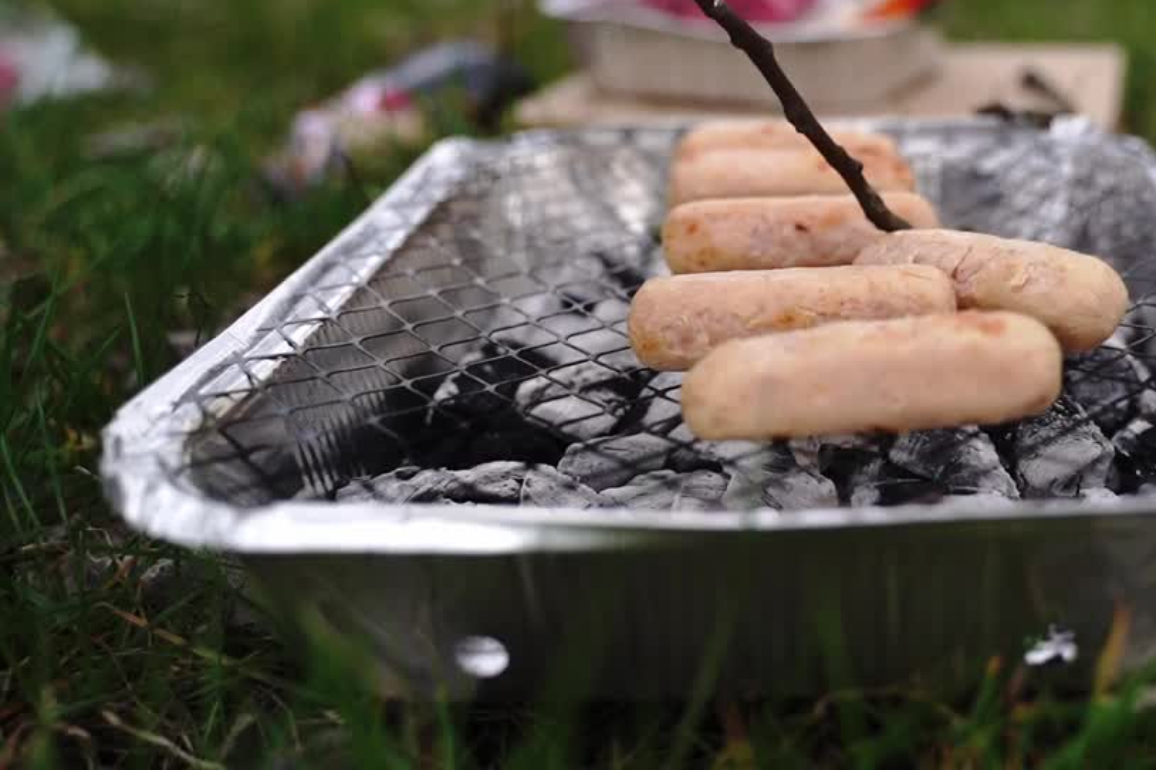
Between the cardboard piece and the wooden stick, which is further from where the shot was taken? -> Probably the cardboard piece.
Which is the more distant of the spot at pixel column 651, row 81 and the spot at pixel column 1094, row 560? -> That's the spot at pixel column 651, row 81.
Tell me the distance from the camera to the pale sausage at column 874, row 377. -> Maybe 391 mm.
